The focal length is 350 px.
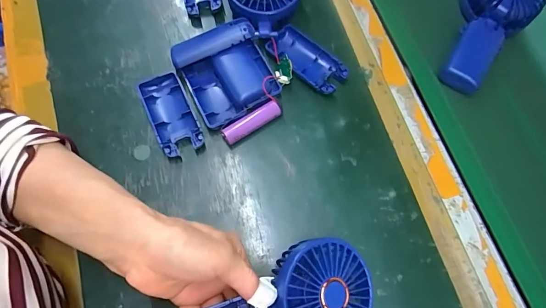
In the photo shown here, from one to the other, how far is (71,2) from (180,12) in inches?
5.18

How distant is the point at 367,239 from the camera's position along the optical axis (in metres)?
0.340

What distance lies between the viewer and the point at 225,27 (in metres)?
0.377

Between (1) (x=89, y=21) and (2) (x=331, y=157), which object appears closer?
(2) (x=331, y=157)

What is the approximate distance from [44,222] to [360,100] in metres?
0.320

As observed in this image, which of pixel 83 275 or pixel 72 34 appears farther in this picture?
pixel 72 34

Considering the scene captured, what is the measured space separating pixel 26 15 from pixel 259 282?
410 millimetres

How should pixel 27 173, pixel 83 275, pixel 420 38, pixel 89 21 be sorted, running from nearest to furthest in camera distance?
1. pixel 27 173
2. pixel 83 275
3. pixel 89 21
4. pixel 420 38

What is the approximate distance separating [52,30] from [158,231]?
0.312 meters

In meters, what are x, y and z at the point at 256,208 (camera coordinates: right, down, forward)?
(-0.017, 0.055, 0.346)

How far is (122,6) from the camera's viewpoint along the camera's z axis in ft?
1.392

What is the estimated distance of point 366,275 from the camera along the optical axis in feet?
0.973

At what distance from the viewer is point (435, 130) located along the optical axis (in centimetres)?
38.2

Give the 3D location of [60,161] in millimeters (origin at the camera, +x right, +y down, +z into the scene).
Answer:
(-170, 6, 277)

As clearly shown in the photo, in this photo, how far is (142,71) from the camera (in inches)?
15.56

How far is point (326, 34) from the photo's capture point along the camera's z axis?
419 millimetres

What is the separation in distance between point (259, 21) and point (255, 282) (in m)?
0.277

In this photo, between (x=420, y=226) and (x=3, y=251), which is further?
(x=420, y=226)

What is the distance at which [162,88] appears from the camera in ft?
1.254

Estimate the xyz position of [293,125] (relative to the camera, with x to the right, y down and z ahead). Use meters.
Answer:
(0.022, -0.031, 0.375)

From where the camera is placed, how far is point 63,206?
25.4cm

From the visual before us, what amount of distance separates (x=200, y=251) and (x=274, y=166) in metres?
0.148

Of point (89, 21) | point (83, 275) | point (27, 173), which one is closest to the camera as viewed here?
point (27, 173)
